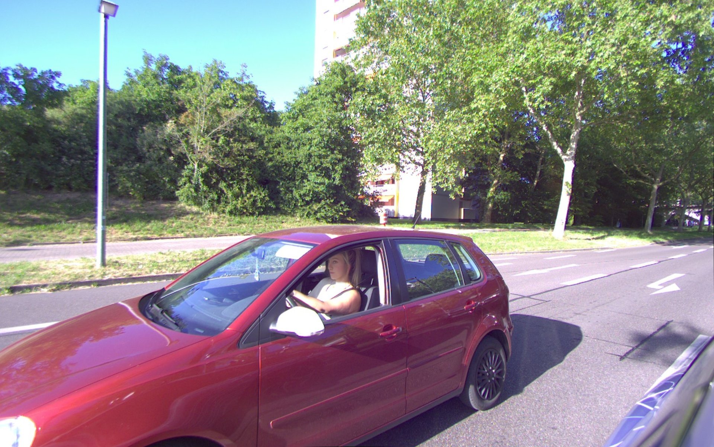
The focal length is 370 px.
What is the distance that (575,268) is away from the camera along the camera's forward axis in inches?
474

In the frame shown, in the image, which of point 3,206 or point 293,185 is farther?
point 293,185

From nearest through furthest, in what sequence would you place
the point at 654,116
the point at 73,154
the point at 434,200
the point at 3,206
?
the point at 3,206 → the point at 73,154 → the point at 654,116 → the point at 434,200

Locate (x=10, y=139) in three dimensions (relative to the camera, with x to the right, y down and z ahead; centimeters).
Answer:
(-1585, -357, 1713)

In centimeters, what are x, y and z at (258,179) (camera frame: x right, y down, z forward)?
(-557, -227, 2201)

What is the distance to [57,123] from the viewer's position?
1902 cm

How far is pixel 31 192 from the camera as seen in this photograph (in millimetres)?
16976

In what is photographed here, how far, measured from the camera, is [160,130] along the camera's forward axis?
67.0ft

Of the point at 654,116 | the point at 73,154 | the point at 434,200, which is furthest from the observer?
the point at 434,200

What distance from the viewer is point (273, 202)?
2101 centimetres

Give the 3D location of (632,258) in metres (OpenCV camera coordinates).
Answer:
(11.30, 1.53, 14.88)

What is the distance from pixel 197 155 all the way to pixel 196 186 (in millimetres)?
1519

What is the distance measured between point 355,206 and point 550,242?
11656 millimetres

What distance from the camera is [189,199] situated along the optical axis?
61.5ft

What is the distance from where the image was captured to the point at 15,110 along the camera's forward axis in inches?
669

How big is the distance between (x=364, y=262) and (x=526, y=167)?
135 ft

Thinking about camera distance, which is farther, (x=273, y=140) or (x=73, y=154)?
(x=273, y=140)

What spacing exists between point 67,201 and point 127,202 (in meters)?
2.34

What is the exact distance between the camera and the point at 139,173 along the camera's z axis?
19054mm

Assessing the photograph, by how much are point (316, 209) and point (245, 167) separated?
15.4ft

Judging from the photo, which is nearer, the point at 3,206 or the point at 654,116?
the point at 3,206

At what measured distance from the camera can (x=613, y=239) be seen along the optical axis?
25.1 m

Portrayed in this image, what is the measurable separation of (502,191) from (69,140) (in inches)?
1445
